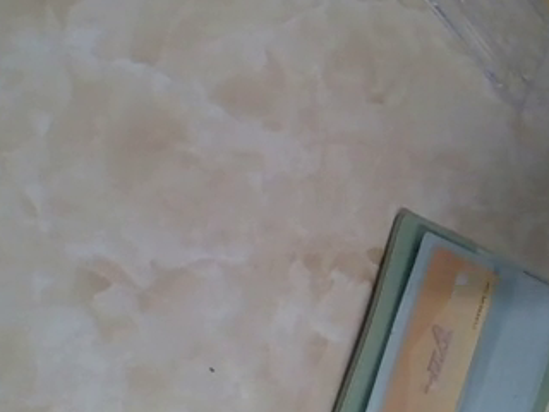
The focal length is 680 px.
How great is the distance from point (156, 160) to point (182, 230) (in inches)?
1.10

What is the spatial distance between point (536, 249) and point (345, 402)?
151mm

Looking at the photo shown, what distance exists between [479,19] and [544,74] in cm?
6.0

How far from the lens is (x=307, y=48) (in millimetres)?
273

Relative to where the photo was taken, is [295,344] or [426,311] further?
[426,311]

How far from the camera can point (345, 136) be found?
0.950 feet

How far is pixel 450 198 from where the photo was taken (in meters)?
0.332

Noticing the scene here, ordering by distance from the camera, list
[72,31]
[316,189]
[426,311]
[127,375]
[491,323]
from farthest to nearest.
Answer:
[491,323] → [426,311] → [316,189] → [127,375] → [72,31]

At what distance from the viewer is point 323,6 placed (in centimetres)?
27.5

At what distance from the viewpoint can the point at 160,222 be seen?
0.798ft

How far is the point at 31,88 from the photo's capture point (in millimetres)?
212

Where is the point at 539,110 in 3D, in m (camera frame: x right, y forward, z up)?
(0.141, 0.366, 0.050)

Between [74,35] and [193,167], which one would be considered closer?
[74,35]

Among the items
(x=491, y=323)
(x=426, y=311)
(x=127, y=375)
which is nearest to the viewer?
(x=127, y=375)

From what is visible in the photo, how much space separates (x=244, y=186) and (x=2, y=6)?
0.348 ft

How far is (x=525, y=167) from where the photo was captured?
14.37 inches

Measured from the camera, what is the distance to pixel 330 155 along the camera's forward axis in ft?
0.938

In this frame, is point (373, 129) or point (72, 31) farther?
point (373, 129)

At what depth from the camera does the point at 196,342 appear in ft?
0.843

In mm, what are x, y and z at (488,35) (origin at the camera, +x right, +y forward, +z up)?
(104, 335, 83)

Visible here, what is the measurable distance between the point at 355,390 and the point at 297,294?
58mm

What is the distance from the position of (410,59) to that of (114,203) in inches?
6.01

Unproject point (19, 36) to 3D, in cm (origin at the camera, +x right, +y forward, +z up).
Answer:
(-7.9, 20.9, 5.2)
